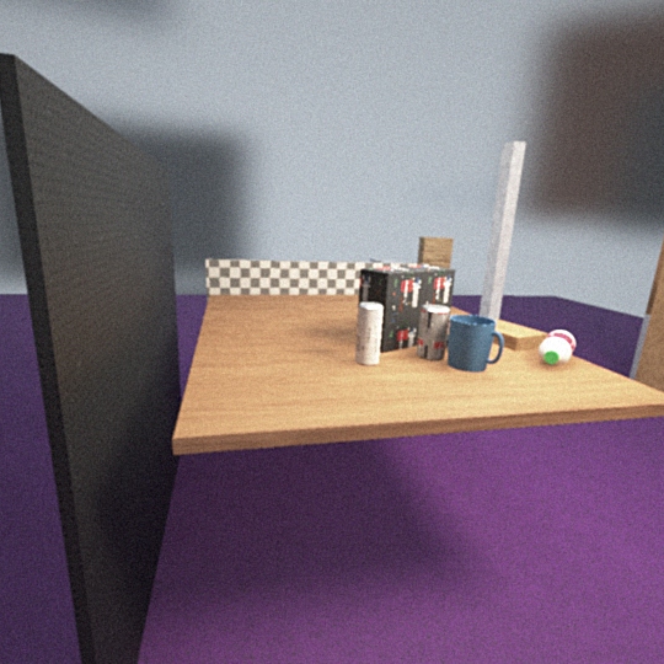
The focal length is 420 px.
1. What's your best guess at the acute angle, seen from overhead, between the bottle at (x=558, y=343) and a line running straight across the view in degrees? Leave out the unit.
55
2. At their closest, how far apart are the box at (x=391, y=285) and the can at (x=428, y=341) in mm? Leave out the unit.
45
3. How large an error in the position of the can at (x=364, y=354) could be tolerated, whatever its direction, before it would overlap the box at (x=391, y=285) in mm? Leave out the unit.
57
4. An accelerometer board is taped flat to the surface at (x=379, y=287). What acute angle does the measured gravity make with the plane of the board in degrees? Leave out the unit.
0
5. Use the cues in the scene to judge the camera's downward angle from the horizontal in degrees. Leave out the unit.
15
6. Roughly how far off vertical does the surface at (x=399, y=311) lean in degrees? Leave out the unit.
0
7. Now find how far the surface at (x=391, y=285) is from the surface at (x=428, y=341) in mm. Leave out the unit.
154
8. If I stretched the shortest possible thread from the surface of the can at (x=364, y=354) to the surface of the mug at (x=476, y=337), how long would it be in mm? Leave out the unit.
153
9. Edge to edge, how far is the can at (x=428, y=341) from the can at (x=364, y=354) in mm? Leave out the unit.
111
